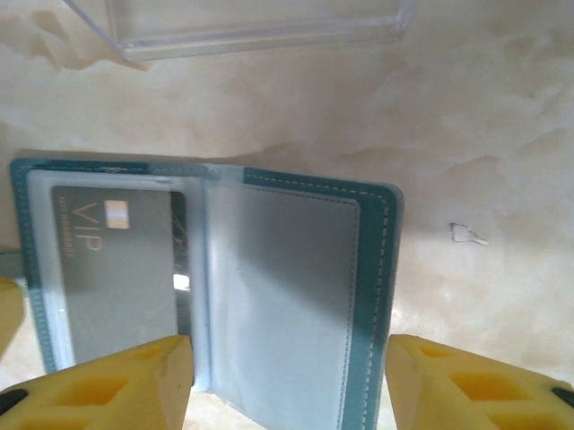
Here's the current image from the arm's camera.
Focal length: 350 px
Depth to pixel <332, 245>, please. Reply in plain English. About 10.6 cm from the camera.
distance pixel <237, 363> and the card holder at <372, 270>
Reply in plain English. The distance is about 7.5 cm.
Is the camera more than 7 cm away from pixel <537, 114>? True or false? True
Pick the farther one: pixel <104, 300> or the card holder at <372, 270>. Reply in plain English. Pixel <104, 300>, it's more distant.
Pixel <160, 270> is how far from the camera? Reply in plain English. Looks like 13.9 cm.
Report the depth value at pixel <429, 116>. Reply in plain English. It's roughly 12.7 cm from the lens.
